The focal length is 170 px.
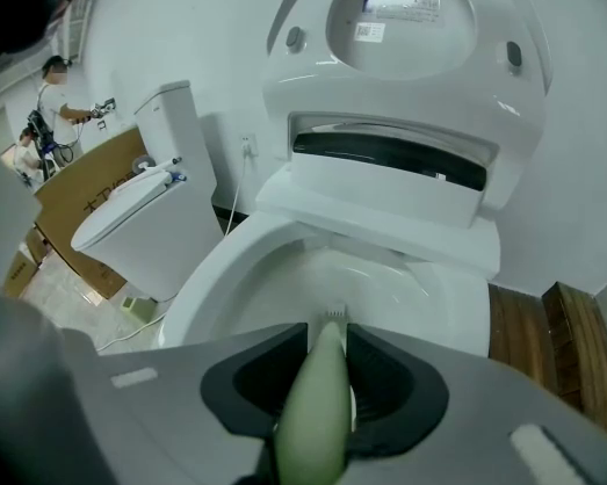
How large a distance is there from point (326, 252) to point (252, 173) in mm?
491

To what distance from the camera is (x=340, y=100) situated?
18.7cm

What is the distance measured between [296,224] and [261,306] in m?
0.165

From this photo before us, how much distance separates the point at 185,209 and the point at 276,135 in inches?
19.54

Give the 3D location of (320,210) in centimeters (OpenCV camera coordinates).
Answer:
(2.6, -4.9, 26.2)

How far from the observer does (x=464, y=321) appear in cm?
13.8

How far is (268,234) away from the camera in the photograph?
284mm

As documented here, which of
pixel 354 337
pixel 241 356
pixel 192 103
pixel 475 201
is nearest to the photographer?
pixel 241 356

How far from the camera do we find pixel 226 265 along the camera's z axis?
0.238 m

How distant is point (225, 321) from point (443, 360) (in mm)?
265

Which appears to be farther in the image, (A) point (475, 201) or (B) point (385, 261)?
(B) point (385, 261)

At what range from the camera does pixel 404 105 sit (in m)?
0.151

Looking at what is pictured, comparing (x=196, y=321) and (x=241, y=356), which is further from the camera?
(x=196, y=321)

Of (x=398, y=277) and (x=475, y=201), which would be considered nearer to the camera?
(x=475, y=201)

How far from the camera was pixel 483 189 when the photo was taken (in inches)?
5.83

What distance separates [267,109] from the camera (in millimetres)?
247

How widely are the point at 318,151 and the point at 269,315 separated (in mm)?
301

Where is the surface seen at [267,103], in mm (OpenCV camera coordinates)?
(-64, -223, 239)

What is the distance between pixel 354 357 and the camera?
0.301ft

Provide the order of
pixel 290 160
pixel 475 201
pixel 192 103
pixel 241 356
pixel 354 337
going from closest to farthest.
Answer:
pixel 241 356 → pixel 354 337 → pixel 475 201 → pixel 290 160 → pixel 192 103

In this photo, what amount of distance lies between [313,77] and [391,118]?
4.72 inches

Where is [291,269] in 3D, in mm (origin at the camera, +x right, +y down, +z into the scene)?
(-24, 56, 359)

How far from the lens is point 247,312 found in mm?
291
